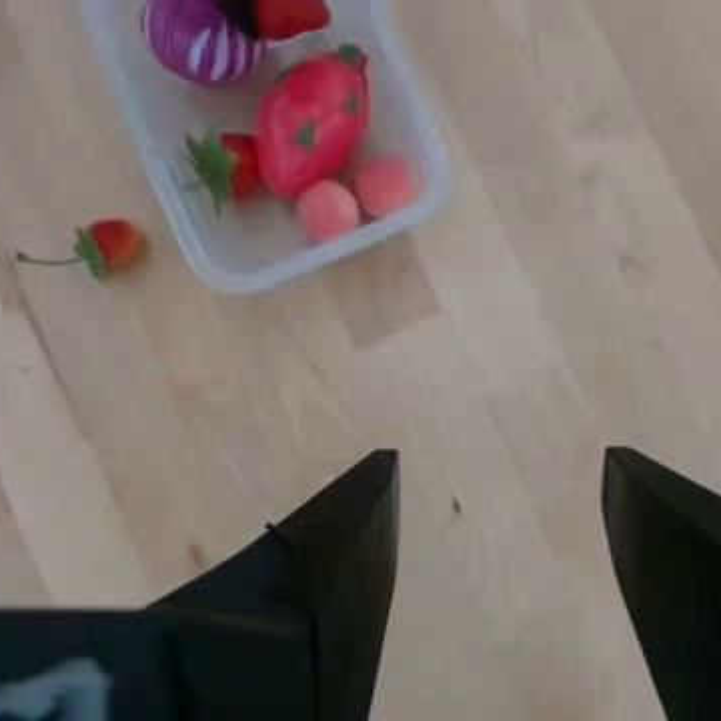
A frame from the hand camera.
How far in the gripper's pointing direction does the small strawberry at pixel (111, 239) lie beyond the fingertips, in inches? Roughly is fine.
Approx. 8 in.
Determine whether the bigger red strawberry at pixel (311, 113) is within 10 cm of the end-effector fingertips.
no
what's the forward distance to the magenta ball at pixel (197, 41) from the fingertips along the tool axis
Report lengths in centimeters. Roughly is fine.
About 23 cm, forward only.
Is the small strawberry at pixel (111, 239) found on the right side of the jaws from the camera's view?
no
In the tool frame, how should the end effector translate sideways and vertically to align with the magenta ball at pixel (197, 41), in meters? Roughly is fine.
You'd move 0.12 m left and 0.09 m up.
